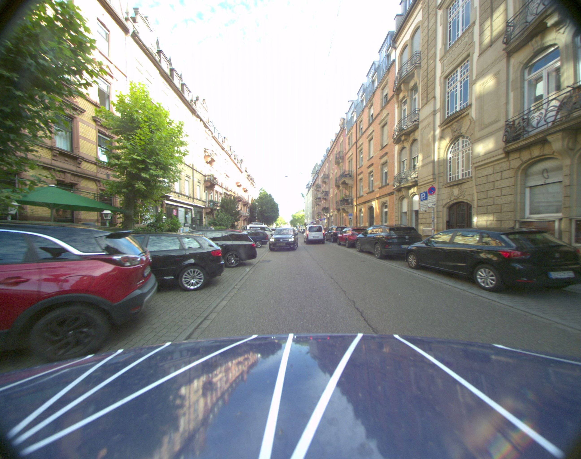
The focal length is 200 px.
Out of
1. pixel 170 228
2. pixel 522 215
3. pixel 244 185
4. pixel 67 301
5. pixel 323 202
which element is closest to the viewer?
pixel 67 301

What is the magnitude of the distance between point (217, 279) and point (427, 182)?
40.4ft

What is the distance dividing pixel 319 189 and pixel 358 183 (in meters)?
27.5

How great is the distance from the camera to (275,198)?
62.3 m

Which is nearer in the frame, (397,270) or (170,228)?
(397,270)

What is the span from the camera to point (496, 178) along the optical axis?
7.95 m

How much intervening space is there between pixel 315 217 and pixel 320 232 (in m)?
44.7

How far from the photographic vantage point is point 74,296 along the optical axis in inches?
90.6

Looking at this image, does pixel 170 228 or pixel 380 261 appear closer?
pixel 380 261

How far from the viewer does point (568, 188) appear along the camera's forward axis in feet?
19.5

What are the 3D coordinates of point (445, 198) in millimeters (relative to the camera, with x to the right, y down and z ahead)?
(8127, -1787, 10775)

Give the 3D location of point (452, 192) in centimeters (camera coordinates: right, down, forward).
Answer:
(810, -199, 1028)

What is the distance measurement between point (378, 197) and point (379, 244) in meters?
11.0

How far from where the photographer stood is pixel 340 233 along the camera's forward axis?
16.9 m

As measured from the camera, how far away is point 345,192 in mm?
28946

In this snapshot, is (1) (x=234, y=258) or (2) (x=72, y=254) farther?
(1) (x=234, y=258)

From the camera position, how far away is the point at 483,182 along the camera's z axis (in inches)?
333

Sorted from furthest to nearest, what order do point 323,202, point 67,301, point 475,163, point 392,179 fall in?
point 323,202 → point 392,179 → point 475,163 → point 67,301

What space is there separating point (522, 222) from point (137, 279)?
1136 cm

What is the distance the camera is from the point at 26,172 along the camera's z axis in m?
6.01

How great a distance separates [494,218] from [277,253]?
1086 centimetres

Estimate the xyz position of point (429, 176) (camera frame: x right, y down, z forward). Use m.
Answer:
(7.76, -3.09, 11.48)

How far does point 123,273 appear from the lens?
104 inches
